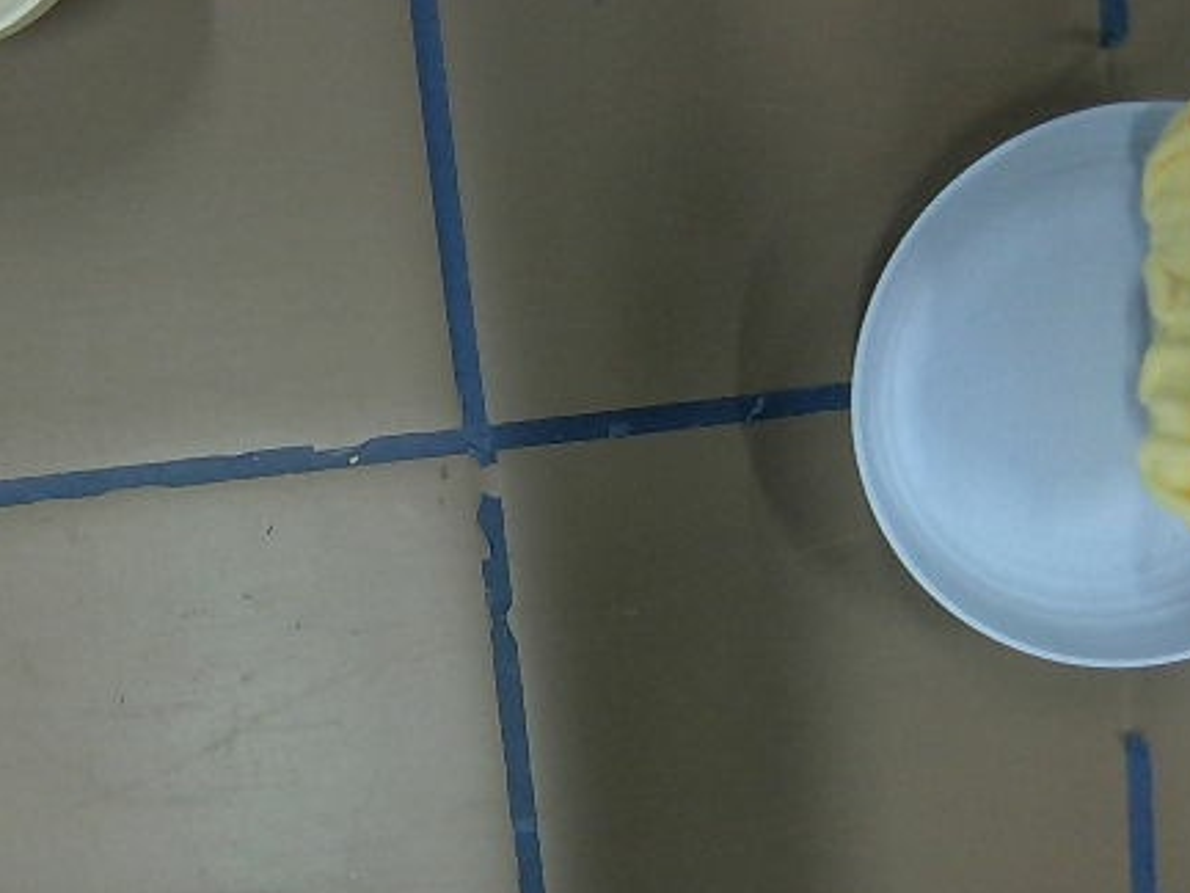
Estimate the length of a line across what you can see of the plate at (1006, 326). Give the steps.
Real span ≈ 19.2 cm
Edge pixels: (977, 162), (1141, 666)
Span in the image = √((1141 - 977)² + (666 - 162)²) = 530 px
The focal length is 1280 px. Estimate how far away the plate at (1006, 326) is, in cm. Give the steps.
Distance = focal length · real span / span in the image = 1280 · 19.2 / 530 = 46.4 cm
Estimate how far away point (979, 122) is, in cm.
46.3
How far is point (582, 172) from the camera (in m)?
0.469
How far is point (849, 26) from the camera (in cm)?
45.9
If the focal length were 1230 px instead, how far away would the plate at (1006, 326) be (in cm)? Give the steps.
Distance = focal length · real span / span in the image = 1230 · 19.2 / 530 = 44.6 cm
